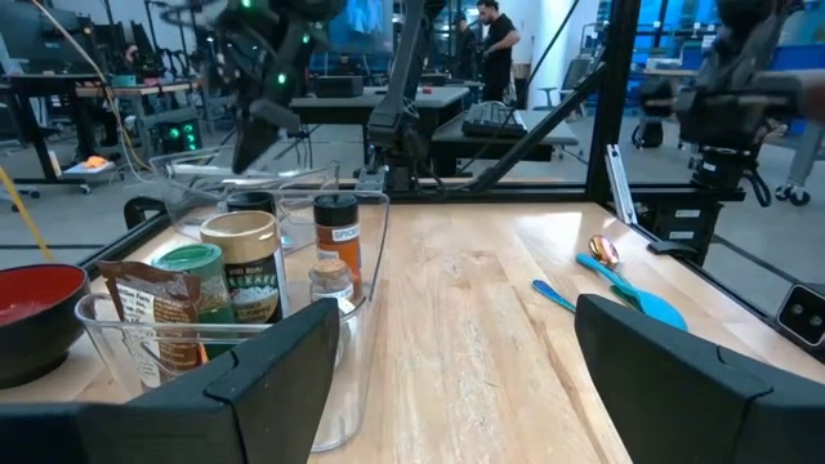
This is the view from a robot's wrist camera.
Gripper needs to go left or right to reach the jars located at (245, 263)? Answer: From what I can see, left.
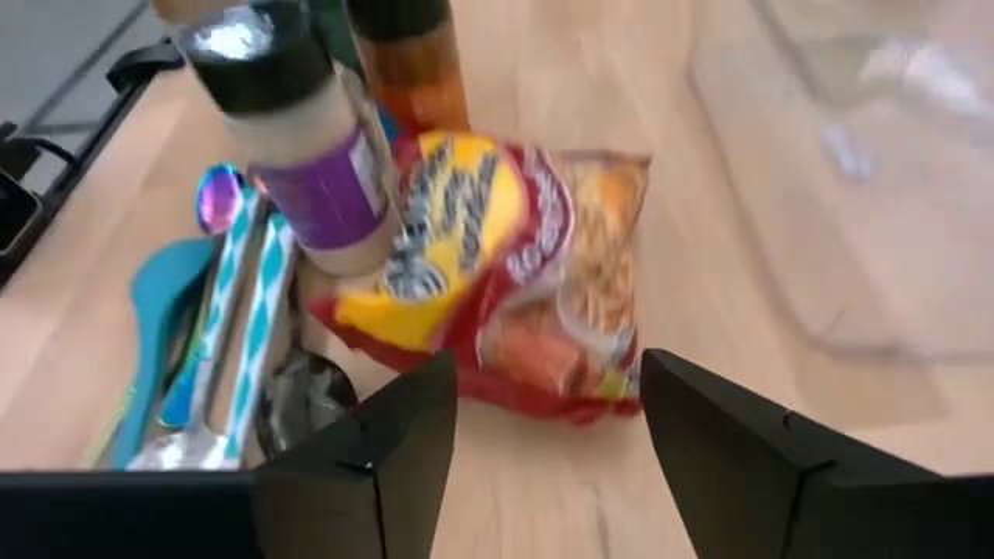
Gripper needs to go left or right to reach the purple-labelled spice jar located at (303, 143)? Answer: From what I can see, left.
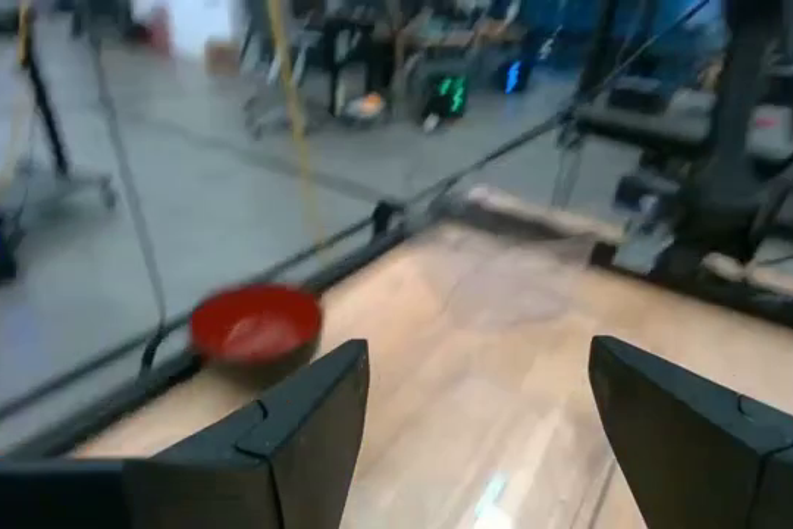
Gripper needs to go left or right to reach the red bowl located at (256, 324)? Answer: From what I can see, left.
